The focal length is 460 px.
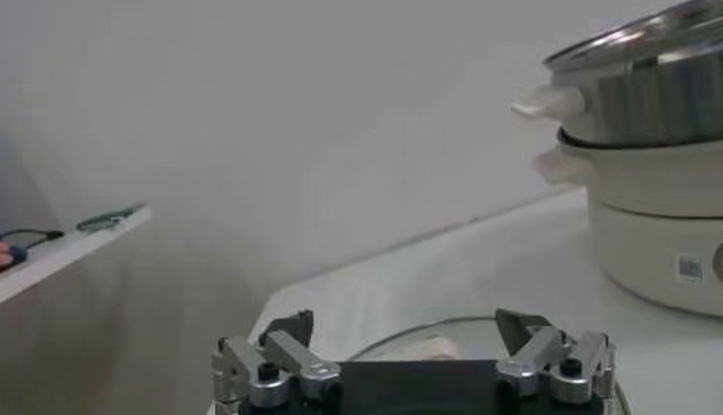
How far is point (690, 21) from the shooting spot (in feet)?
1.52

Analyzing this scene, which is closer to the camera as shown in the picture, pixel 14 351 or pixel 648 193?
pixel 648 193

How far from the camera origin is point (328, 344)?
530 millimetres

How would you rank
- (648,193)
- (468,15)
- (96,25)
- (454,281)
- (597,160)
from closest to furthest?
1. (648,193)
2. (597,160)
3. (454,281)
4. (468,15)
5. (96,25)

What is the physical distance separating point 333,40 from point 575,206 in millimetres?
422

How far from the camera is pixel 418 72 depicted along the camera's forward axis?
0.67m

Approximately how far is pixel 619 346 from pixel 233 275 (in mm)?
610

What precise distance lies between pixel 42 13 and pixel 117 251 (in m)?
0.38

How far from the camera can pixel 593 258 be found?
485 millimetres

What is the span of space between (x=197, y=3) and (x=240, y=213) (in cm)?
31.9

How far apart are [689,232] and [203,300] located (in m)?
0.72

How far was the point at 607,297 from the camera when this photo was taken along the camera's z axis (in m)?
0.41

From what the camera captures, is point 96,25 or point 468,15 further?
point 96,25

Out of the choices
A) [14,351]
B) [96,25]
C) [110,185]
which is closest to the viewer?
[96,25]

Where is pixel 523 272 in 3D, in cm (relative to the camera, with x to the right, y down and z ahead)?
(18.6, 7.5, 51.2)

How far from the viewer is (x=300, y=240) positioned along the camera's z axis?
0.76 metres

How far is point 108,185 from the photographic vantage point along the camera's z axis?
762mm

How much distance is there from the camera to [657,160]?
12.39 inches

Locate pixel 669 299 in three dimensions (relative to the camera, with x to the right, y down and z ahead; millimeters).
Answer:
(247, 73, 351)

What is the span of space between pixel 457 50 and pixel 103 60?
533mm

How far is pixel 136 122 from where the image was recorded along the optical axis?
729 millimetres

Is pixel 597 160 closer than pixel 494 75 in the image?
Yes

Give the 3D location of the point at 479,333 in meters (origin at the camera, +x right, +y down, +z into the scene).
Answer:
(0.114, 0.122, 0.435)
